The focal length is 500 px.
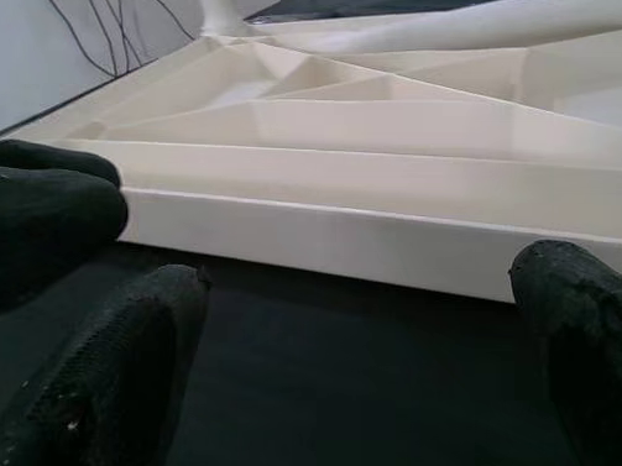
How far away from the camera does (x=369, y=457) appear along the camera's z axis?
0.153 m

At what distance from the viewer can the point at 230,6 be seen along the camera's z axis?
0.546 m

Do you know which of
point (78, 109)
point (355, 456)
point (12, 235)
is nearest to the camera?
point (12, 235)

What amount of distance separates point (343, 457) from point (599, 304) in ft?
0.346

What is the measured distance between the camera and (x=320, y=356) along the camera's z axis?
18.6 centimetres

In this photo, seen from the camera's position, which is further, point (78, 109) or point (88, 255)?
point (78, 109)

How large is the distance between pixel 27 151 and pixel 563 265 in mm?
127

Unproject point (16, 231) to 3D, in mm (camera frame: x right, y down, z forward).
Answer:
(-57, 0, 98)

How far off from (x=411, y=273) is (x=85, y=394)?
0.460 feet

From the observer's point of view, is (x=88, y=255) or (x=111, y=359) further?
(x=88, y=255)

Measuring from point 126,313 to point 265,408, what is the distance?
112 millimetres

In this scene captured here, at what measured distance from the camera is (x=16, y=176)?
104 mm

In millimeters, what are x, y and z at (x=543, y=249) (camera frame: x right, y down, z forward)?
(44, 3, 94)

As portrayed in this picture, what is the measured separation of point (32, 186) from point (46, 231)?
0.011 metres

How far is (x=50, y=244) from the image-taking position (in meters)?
0.102

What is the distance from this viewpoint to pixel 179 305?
0.086m

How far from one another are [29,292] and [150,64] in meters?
0.408

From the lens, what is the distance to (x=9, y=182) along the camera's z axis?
0.102 meters

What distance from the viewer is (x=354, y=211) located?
0.181m

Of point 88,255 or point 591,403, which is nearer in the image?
point 591,403

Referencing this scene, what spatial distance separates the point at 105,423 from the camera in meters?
0.064

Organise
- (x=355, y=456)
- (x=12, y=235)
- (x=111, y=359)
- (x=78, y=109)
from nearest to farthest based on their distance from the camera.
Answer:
1. (x=111, y=359)
2. (x=12, y=235)
3. (x=355, y=456)
4. (x=78, y=109)

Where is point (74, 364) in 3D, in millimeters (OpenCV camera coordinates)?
(-30, 17, 64)
